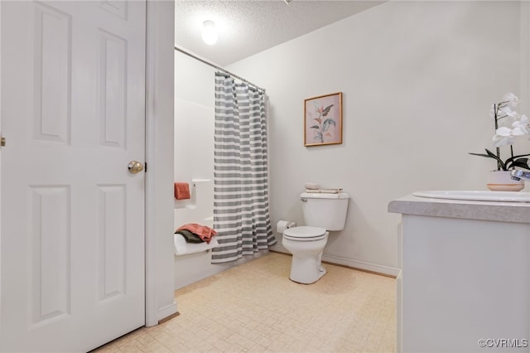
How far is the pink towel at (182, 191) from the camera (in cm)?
228.1
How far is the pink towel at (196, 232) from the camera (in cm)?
199.5
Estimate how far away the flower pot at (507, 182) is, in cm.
124.7
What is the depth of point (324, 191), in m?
2.204
